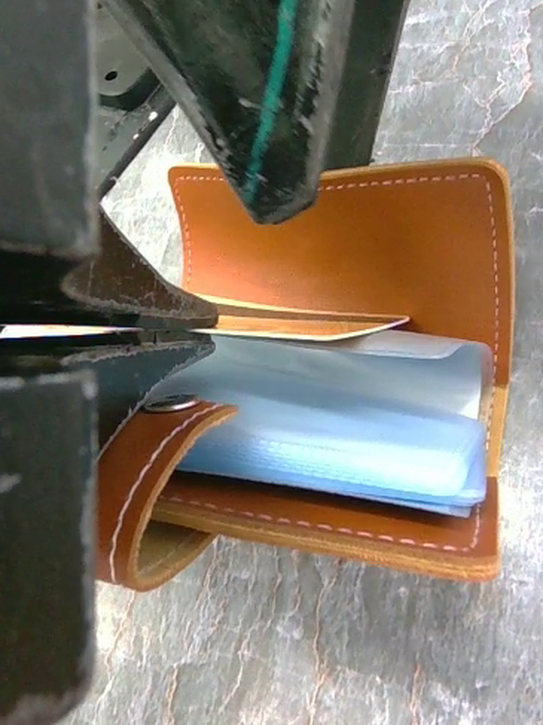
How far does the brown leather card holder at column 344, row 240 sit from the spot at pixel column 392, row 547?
roughly 77 mm

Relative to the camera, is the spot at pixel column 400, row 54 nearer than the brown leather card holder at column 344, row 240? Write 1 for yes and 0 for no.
0

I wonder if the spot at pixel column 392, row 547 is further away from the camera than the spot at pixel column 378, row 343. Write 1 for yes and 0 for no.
0

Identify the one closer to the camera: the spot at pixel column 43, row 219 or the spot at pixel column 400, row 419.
the spot at pixel column 43, row 219

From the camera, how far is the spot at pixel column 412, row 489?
roughly 112 mm

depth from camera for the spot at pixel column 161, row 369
roughly 108 mm

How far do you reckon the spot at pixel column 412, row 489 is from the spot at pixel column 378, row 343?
roughly 41 mm

